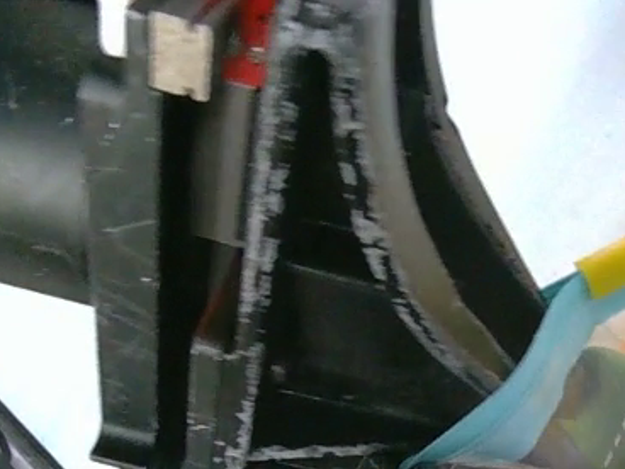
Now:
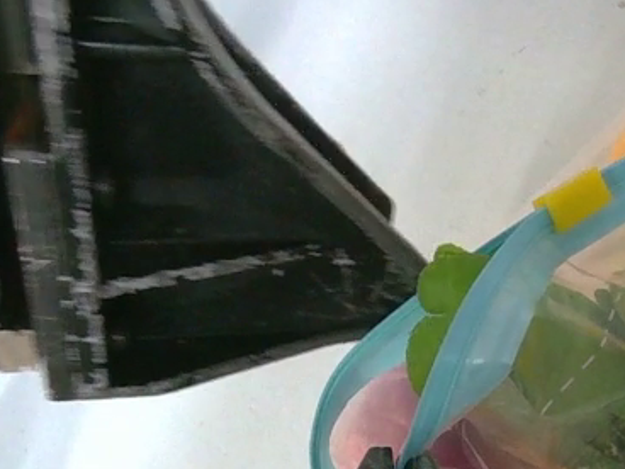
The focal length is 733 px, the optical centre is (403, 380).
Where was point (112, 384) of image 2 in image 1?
moved
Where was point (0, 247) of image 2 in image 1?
moved
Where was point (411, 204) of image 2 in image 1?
[532, 222]
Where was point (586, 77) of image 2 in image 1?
out of view
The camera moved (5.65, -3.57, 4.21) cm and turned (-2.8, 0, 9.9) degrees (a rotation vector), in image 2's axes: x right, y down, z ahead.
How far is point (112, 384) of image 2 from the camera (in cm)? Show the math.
In image 1: it moved, so can't triangulate
Estimated depth ~ 13.8 cm
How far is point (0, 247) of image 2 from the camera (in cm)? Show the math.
In image 1: it moved, so can't triangulate
Estimated depth ~ 12.5 cm
